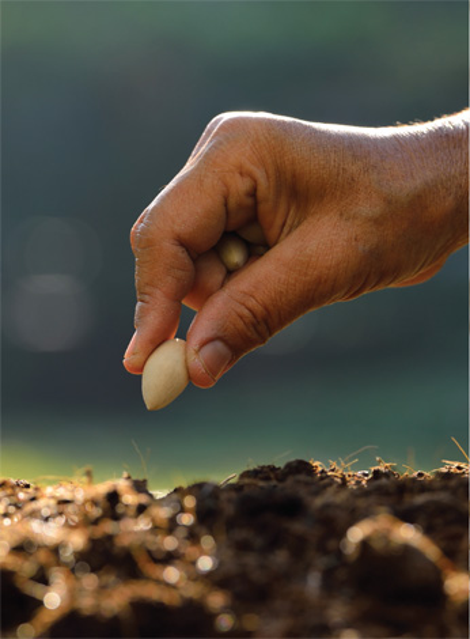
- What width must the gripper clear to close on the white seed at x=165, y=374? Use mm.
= 16
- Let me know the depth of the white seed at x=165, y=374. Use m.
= 0.353
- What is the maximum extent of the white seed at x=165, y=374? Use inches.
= 1.0
